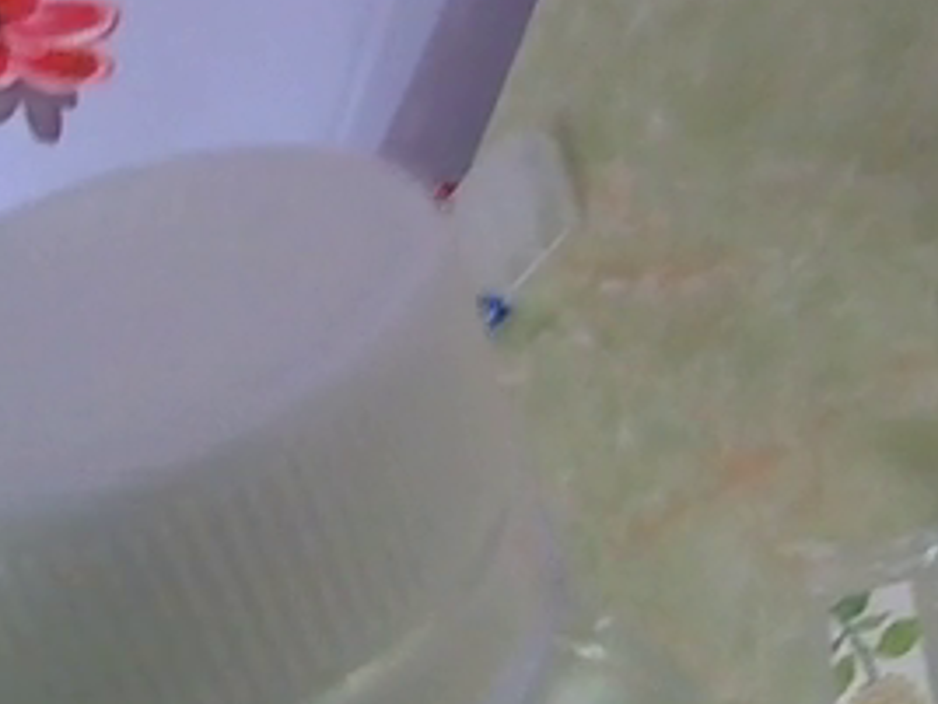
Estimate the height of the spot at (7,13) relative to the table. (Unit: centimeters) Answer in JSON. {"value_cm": 20.9}
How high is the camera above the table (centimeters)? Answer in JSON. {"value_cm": 32.9}
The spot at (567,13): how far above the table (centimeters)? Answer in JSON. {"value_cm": 0.0}
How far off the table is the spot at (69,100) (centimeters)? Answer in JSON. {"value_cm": 17.0}
